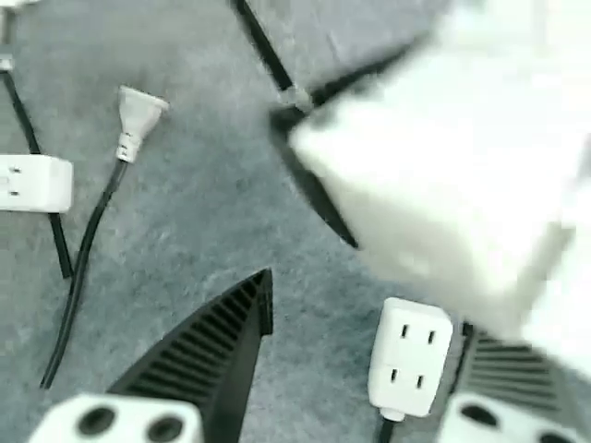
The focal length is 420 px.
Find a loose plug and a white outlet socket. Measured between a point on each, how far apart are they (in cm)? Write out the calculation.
Loose plug: pixel (138, 115), depth: about 22.1 cm
White outlet socket: pixel (409, 355), depth: about 18.3 cm
Offset in the image plane: about 17.6 cm
Depth offset = 22.1 - 18.3 = 3.8 cm
Distance = sqrt(offset in the image plane^2 + depth offset^2) = sqrt(17.6^2 + 3.8^2) = 18.0 cm
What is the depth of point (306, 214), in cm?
21.3
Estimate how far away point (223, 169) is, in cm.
22.1
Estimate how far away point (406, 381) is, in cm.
18.4
